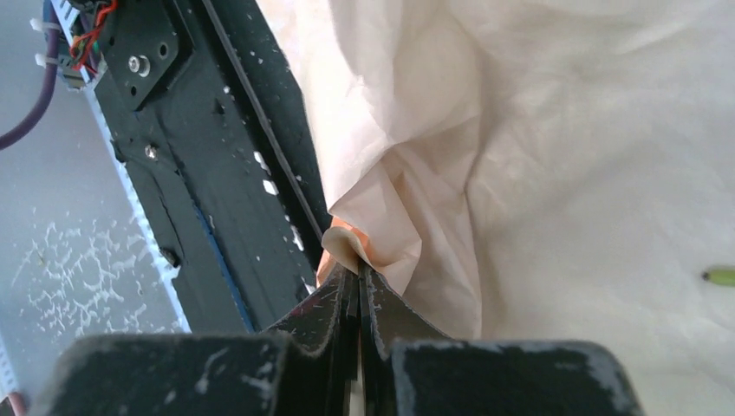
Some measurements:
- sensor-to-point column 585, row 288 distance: 0.14 meters.
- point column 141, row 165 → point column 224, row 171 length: 0.08 meters.
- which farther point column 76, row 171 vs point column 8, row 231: Point column 8, row 231.
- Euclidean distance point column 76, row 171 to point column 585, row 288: 0.36 meters.
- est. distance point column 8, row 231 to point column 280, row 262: 0.37 meters.
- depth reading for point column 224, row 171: 0.22 meters.
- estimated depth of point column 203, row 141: 0.23 meters.
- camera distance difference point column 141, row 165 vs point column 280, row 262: 0.05 meters.
